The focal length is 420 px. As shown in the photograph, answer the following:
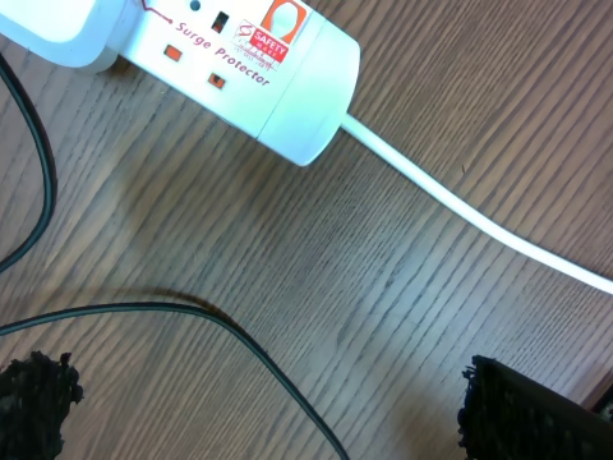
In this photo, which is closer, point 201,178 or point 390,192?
point 201,178

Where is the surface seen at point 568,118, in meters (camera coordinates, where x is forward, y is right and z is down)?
(0.257, 0.155, -0.066)

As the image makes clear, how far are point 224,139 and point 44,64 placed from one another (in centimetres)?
9.3

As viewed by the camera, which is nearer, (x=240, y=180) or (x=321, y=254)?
(x=240, y=180)

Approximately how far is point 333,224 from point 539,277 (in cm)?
14.4

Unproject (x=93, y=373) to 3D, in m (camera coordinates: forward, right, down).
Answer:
(0.232, -0.124, 0.084)

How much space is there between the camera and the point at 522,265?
274 mm

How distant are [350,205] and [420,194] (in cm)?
4.3

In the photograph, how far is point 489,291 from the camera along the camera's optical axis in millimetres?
274

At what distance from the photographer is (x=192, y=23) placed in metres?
0.175

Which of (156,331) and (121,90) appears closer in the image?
(121,90)

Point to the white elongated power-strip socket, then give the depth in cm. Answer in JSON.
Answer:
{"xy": [249, 64], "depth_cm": 18.5}

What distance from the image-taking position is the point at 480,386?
95mm

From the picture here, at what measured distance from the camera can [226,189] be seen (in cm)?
22.3

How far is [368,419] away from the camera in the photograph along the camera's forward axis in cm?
28.0

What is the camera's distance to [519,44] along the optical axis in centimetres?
23.9

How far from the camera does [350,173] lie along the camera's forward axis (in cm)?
23.5

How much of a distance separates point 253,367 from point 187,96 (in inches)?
6.37
